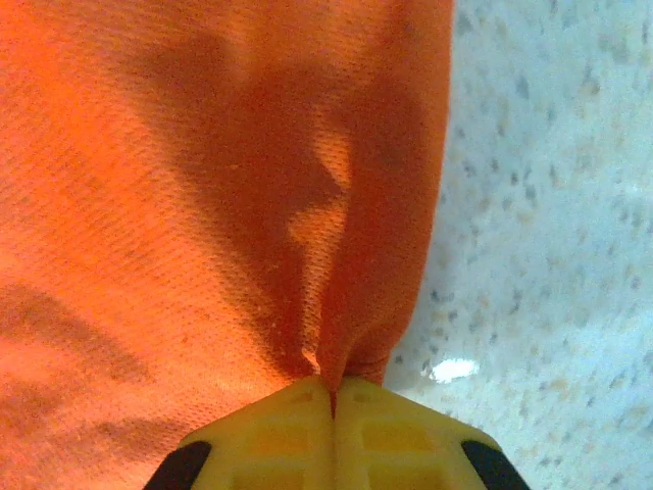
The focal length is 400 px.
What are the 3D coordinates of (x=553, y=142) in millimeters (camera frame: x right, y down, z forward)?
(48, -23, 84)

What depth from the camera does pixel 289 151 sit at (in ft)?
0.266

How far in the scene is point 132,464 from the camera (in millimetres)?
101

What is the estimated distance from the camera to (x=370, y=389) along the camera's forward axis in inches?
3.23

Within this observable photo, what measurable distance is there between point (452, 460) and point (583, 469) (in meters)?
0.071

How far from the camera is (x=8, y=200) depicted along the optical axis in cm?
8.2

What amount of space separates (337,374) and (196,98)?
2.45 inches

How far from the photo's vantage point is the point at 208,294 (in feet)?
0.281

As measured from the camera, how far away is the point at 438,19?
0.248 feet

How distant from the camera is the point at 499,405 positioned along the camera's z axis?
3.89 inches

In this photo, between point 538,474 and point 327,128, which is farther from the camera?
point 538,474

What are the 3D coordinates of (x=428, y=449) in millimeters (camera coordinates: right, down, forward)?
(15, 31, 61)

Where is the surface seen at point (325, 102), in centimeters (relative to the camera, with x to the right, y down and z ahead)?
(0.0, -2.9, 7.8)

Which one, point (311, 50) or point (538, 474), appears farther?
point (538, 474)

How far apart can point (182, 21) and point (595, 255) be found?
100 mm

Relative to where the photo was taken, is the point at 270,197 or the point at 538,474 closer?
the point at 270,197

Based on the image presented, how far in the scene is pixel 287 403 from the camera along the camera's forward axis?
76 mm

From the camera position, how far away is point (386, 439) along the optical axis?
0.069 metres

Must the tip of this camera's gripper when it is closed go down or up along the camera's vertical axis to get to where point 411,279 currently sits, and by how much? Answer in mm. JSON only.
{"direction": "up", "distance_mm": 28}

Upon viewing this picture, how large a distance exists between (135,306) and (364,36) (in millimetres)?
74

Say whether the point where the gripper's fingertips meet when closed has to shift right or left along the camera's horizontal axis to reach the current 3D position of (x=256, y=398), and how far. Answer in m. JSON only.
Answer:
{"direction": "left", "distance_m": 0.018}

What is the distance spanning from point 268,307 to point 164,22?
0.059 metres

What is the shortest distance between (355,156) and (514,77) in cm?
3.7

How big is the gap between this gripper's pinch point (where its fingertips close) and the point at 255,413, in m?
0.026

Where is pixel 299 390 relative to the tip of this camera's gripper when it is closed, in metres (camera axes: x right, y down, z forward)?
(-0.007, -0.006, -0.011)
